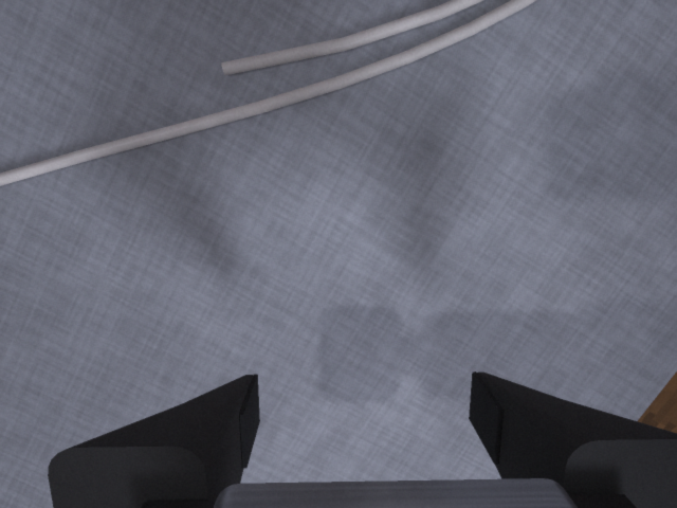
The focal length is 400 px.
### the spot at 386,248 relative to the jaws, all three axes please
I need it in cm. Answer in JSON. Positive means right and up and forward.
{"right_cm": 1.0, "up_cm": 3.7, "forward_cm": 3.6}

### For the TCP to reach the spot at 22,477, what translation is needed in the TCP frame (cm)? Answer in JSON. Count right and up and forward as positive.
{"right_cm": -13.5, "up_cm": -5.7, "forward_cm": 3.6}

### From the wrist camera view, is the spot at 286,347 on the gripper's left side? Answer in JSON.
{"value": true}

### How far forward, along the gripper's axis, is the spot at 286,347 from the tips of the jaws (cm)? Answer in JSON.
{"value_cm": 3.6}

